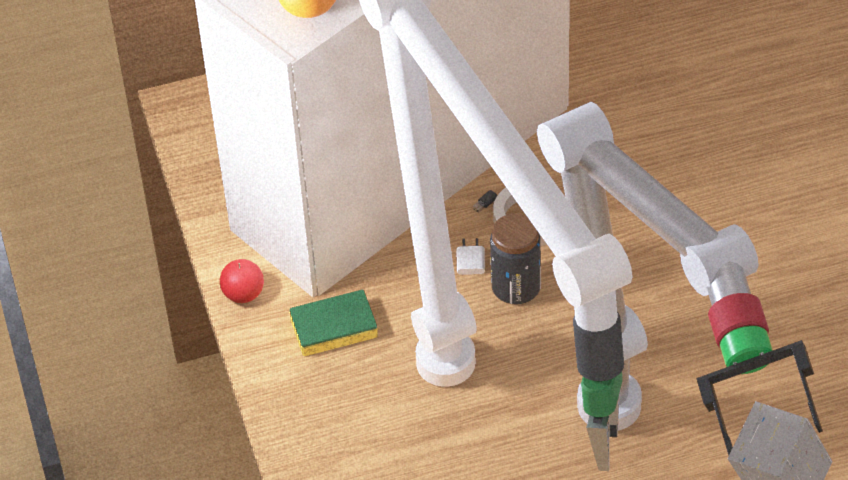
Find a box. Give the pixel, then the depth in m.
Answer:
(778, 447), 2.870 m

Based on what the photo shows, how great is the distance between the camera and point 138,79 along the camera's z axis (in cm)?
393.2

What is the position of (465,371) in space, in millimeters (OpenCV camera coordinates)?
(57, 180, 3429)

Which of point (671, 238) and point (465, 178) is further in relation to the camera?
point (465, 178)

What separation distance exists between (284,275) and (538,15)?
51.9 cm

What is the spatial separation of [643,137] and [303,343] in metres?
0.632

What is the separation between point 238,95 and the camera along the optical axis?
3353 millimetres

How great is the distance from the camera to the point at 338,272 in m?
3.557

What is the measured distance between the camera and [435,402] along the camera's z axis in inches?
134.87

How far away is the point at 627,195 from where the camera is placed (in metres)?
3.084

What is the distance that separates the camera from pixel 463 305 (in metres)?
3.375

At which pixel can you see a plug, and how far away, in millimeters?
(485,201), 3641 millimeters

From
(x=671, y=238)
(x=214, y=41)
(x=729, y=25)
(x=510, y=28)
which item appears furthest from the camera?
(x=729, y=25)

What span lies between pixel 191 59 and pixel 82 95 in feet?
3.398

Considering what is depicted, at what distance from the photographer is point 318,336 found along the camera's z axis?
3473 mm

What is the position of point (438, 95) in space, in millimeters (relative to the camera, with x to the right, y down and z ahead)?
(20, -202, 3487)

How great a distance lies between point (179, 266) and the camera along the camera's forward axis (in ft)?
14.076

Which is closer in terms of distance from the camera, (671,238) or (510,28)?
(671,238)

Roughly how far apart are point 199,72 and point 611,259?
4.349 feet
